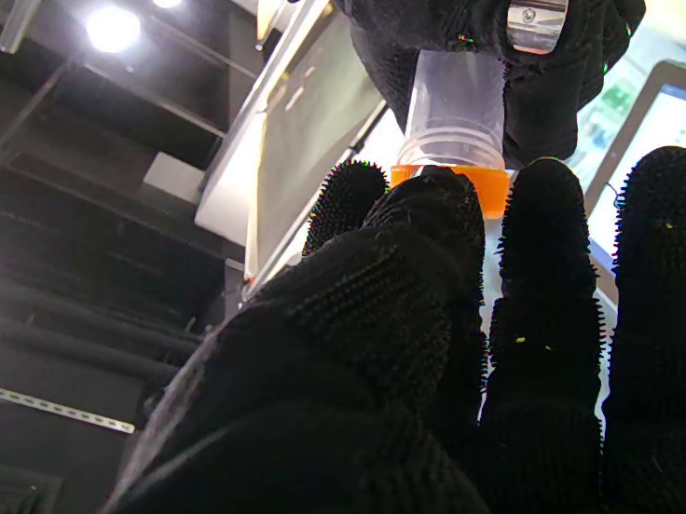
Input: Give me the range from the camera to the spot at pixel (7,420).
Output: approx. 226.4 centimeters
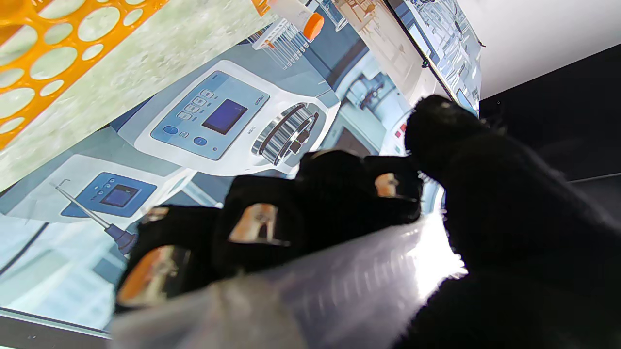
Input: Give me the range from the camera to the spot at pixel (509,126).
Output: approx. 352.5 centimeters
